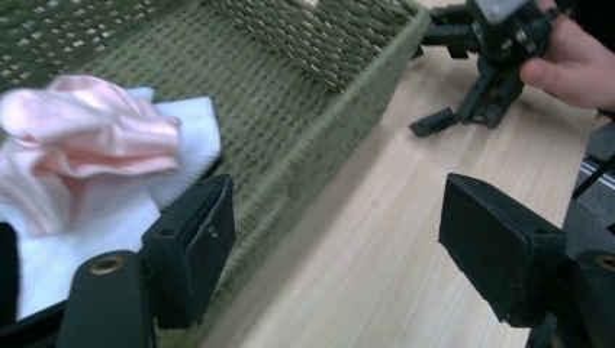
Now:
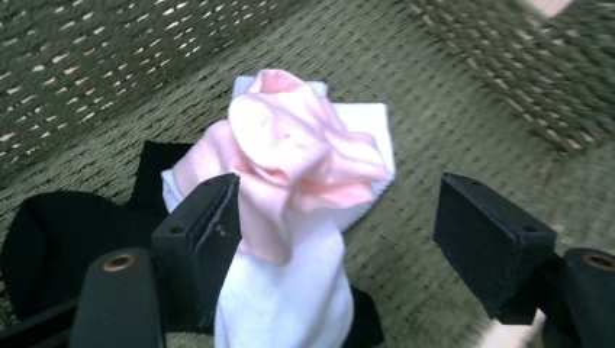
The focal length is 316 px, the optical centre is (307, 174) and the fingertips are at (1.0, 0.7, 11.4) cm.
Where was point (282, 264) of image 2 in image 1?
[68, 230]
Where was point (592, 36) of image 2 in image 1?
[340, 14]
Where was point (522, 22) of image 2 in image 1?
[303, 14]
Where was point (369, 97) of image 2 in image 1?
[199, 95]
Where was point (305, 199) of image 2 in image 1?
[83, 166]
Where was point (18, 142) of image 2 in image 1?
out of view
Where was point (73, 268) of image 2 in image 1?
out of view
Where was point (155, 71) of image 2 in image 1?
out of view
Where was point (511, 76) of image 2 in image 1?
[316, 59]
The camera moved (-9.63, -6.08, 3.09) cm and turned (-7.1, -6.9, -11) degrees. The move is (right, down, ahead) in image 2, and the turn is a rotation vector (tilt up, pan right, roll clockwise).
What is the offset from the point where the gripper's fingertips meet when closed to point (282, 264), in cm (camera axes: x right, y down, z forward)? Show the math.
In image 1: (68, 230)
Lens distortion: small
Without the rotation = (68, 230) rotated by (7.1, 6.9, 11) degrees = (122, 149)
Disparity in x = 122 - 282 = -160 px
Pixels from centre = 122 - 307 = -185 px
Depth = (focal length × move right - pixels from centre × move ahead) / disparity = (316 × (-9.63) - (-185) × 3.09) / (-160) = (-3043.08 - (-571.65)) / (-160) = -2471.43 / (-160) = 15.4 cm
Right of the camera = (x - centre x) × depth / focal length = (282 - 307) × 15.4 / 316 = -1.2 cm
Down from the camera = (y - centre y) × depth / focal length = (264 - 174) × 15.4 / 316 = 4.4 cm
Offset = (right, down, depth) - fingertips = (-1.2, 4.4, 15.4) - (1.0, 0.7, 11.4) = (-2.2, 3.7, 4.0) cm
Would closing now pinch that exact spot? no
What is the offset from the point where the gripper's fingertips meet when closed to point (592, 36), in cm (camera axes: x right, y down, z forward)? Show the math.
In image 1: (340, 14)
Lens distortion: small
Without the rotation = (340, 14) rotated by (7.1, 6.9, 11) degrees = (420, -30)
Disparity in x = 420 - 592 = -172 px
Pixels from centre = 420 - 307 = 113 px
Depth = (focal length × move right - pixels from centre × move ahead) / disparity = (316 × (-9.63) - 113 × 3.09) / (-172) = (-3043.08 - 349.17) / (-172) = -3392.25 / (-172) = 19.7 cm
Right of the camera = (x - centre x) × depth / focal length = (592 - 307) × 19.7 / 316 = 17.8 cm
Down from the camera = (y - centre y) × depth / focal length = (36 - 174) × 19.7 / 316 = -8.6 cm
Offset = (right, down, depth) - fingertips = (17.8, -8.6, 19.7) - (1.0, 0.7, 11.4) = (16.8, -9.3, 8.3) cm
Would closing now pinch that exact spot? no
